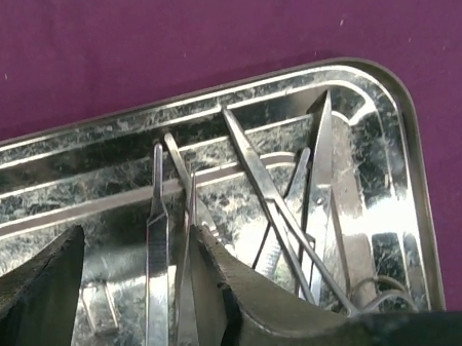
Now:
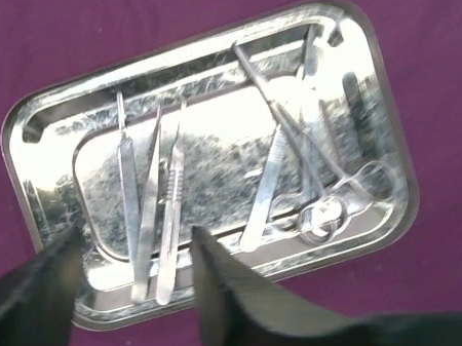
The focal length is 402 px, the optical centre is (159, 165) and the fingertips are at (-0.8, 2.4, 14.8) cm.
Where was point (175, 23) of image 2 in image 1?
[125, 73]
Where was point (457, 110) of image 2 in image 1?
out of view
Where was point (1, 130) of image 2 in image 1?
out of view
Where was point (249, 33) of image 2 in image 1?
[242, 96]
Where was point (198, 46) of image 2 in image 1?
[164, 113]
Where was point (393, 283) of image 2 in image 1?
out of view
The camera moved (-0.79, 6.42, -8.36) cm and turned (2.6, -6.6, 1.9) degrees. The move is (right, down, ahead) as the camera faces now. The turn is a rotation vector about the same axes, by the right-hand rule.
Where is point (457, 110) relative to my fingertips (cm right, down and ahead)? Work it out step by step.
Same point in image 1: out of view, so can't triangulate
Depth by eye ≈ 25.8 cm
Right of the camera ≈ 19.4 cm
Down from the camera ≈ -3.6 cm
Offset = (right, down, depth) - fingertips = (19.4, -3.6, 25.8) - (-0.8, 2.4, 14.8) = (20.2, -6.0, 11.0) cm
Between the fingers? no
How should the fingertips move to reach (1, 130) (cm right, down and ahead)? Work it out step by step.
Same point in image 1: out of view, so can't triangulate
Depth by eye ≈ 26.5 cm
Right of the camera = (x - centre x) · depth / focal length = (1 - 159) · 26.5 / 402 = -10.4 cm
Down from the camera = (y - centre y) · depth / focal length = (130 - 165) · 26.5 / 402 = -2.3 cm
Offset = (right, down, depth) - fingertips = (-10.4, -2.3, 26.5) - (-0.8, 2.4, 14.8) = (-9.6, -4.7, 11.7) cm
Between the fingers? no
